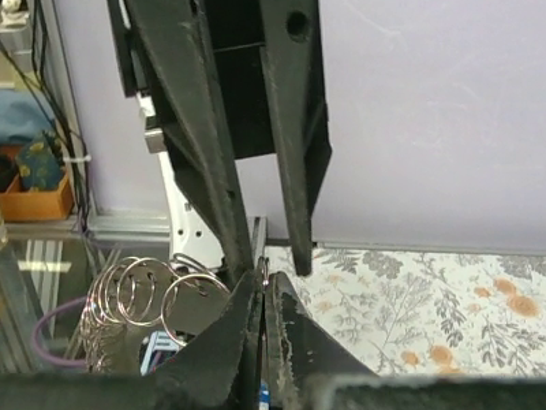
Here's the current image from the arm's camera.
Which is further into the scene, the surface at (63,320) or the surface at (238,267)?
the surface at (63,320)
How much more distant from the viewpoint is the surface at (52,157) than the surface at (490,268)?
about 127 millimeters
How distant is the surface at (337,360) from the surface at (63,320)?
about 680 millimeters
